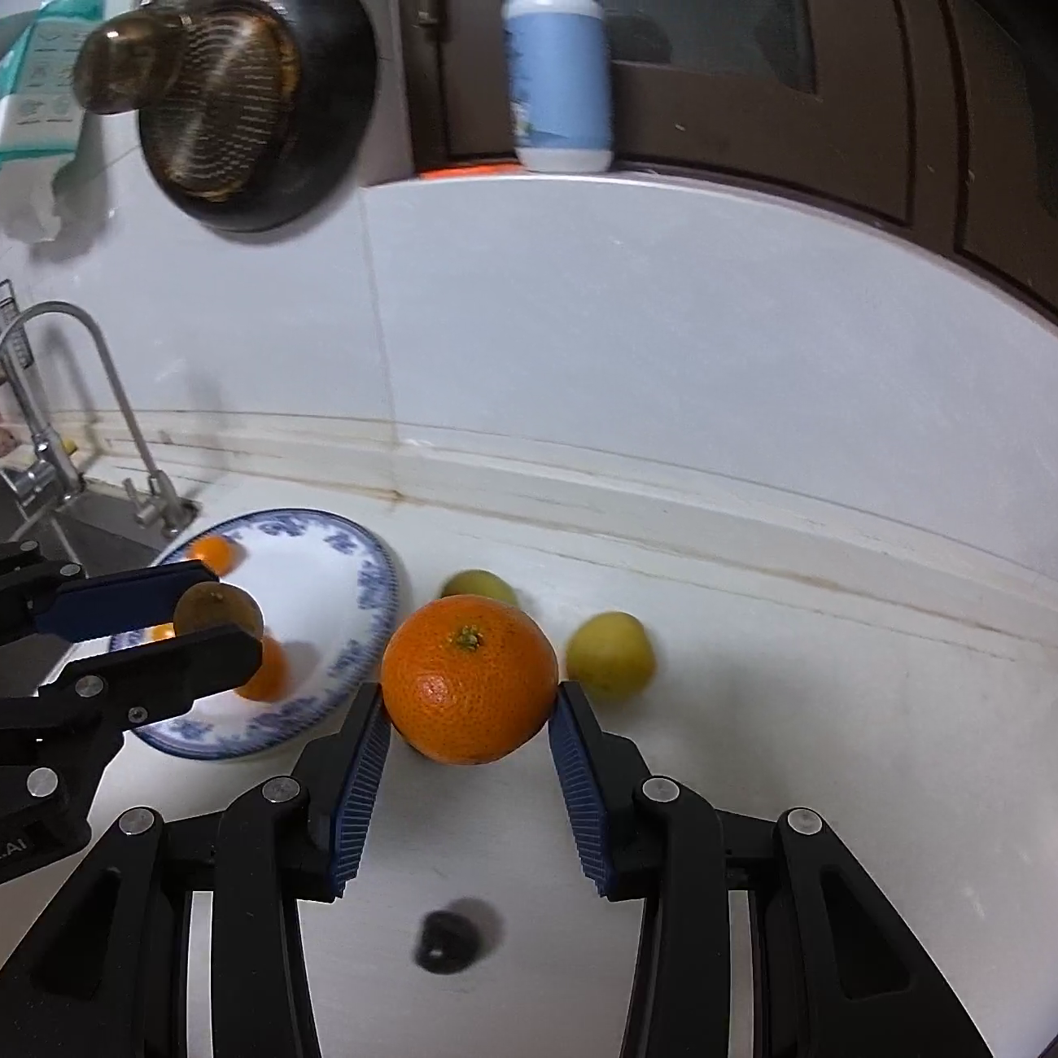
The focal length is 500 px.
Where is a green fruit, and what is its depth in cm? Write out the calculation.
Pixel: (608, 655)
Endpoints: (592, 617), (623, 698)
Apparent size = √((623 − 592)² + (698 − 617)²) = 87 px
True size ≈ 4.4 cm
Depth = focal length × true size / apparent size = 500 × 4.4 / 87 = 25.3 cm
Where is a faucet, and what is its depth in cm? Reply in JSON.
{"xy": [165, 504], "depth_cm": 40.9}
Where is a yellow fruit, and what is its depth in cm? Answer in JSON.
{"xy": [210, 604], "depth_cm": 12.9}
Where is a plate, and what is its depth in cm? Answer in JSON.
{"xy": [323, 582], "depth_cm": 33.4}
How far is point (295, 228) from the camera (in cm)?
28.4
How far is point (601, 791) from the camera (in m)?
0.077
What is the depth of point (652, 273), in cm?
23.6
